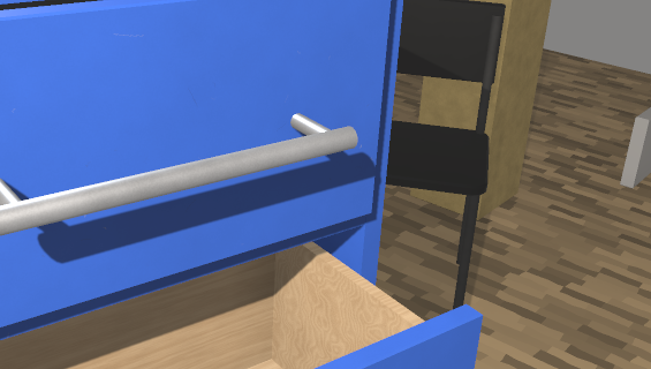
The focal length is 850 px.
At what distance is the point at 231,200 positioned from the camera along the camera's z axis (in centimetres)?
41.3

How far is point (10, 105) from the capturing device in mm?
329

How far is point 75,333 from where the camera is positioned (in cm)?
48.3

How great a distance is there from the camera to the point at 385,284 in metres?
2.621

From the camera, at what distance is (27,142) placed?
338 millimetres

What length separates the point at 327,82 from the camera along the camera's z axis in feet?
1.387

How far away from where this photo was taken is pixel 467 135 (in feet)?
8.335

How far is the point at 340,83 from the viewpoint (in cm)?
42.8

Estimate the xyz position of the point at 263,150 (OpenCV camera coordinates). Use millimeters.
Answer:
(-27, -15, 372)

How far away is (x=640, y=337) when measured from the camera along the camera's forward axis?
7.995ft

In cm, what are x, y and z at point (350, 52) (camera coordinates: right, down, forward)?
(1.3, -6.6, 42.5)
